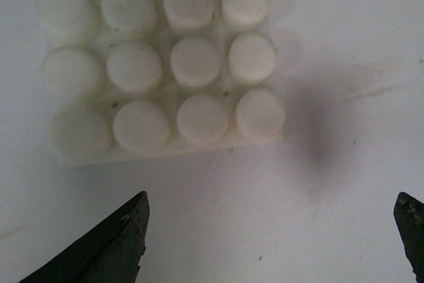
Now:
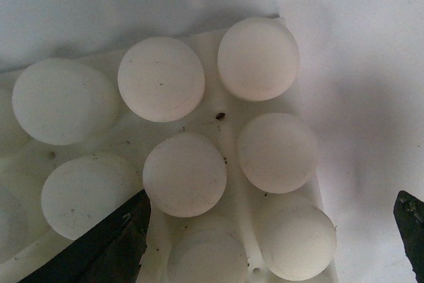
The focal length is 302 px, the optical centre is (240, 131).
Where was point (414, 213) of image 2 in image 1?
on the gripper
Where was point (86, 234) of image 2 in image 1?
on the gripper
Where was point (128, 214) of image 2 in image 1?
on the gripper
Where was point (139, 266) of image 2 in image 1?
on the gripper
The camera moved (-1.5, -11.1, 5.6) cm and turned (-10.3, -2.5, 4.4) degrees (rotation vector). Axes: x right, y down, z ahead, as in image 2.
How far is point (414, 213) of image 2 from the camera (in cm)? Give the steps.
In image 1: it moves with the camera, so can't triangulate
Depth by eye ~ 8.9 cm
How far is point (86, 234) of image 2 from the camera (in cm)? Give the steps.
In image 1: it moves with the camera, so can't triangulate
Depth by eye ~ 7.6 cm
